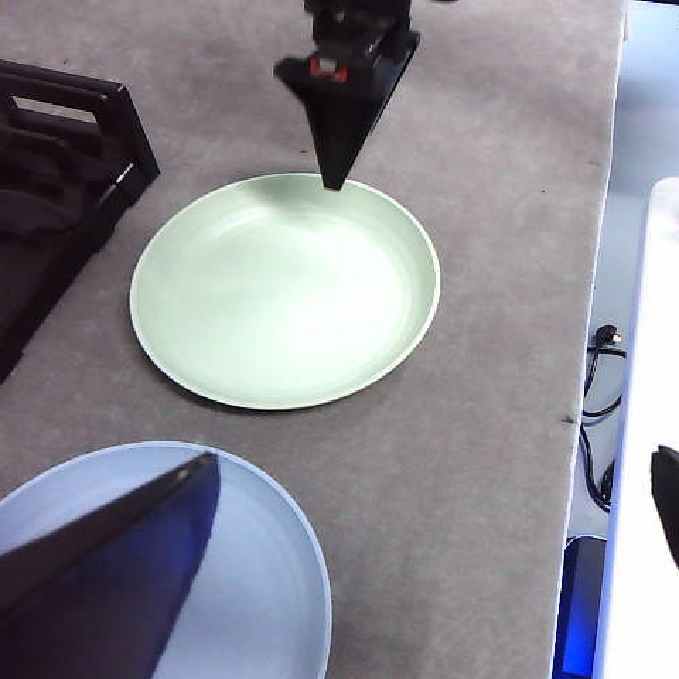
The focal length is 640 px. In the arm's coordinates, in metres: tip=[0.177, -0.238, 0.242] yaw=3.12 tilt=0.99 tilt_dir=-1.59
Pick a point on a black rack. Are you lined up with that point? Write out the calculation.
Black rack: at (60, 176)
Going straight down, the gripper lands at: (440, 673)
Gap right in the picture ≈ -0.266 m
Gap up in the picture ≈ 0.306 m
Picture right, in the arm's axes = (cos(yaw), sin(yaw)) = (cos(3.12), sin(3.12)) = (-1.000, 0.022)
Picture up, in the arm's axes = (-sin(yaw), cos(yaw)) = (-0.022, -1.000)
Move = gap right × picture right + gap up × picture up = -0.266 × (-1.000, 0.022) + 0.306 × (-0.022, -1.000) = (0.259, -0.312) m
Goal = tip + move = (0.177, -0.238) + (0.259, -0.312) = (0.436, -0.550) m
Length of the move = √(0.259² + (-0.312)²) = 0.405 m
Lined up (within 0.02 m)? 0.405 ≥ 0.02, so no
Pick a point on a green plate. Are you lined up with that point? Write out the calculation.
Green plate: at (282, 293)
Going straight down, the gripper lands at: (440, 673)
Gap right in the picture ≈ -0.108 m
Gap up in the picture ≈ 0.235 m
Picture right, in the arm's axes = (cos(yaw), sin(yaw)) = (cos(3.12), sin(3.12)) = (-1.000, 0.022)
Picture up, in the arm's axes = (-sin(yaw), cos(yaw)) = (-0.022, -1.000)
Move = gap right × picture right + gap up × picture up = -0.108 × (-1.000, 0.022) + 0.235 × (-0.022, -1.000) = (0.103, -0.237) m
Goal = tip + move = (0.177, -0.238) + (0.103, -0.237) = (0.280, -0.475) m
Length of the move = √(0.103² + (-0.237)²) = 0.258 m
Lined up (within 0.02 m)? 0.258 ≥ 0.02, so no
